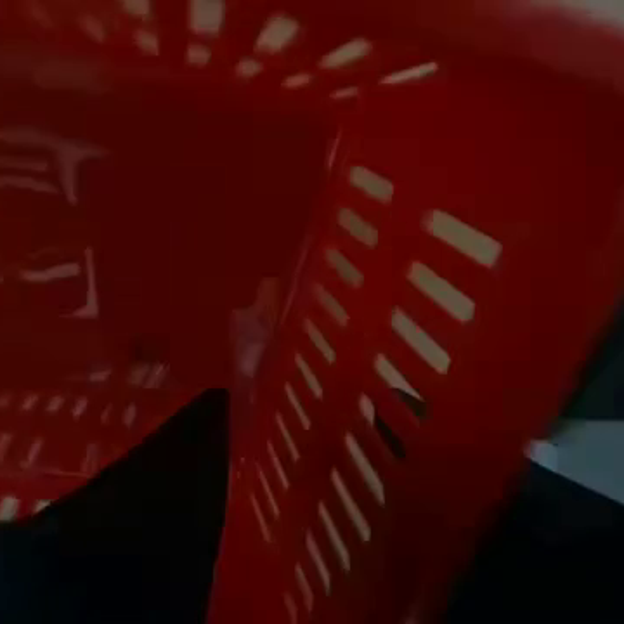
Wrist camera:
Q: Does the direction the gripper faces take it within 4 centimetres of the red basket at <19, 182>? Answer yes or no.
A: no
Q: Tell me whether the jaws would still fall short of the red basket at <19, 182> once pushed 4 centimetres along their axis. Answer yes or no.
A: no
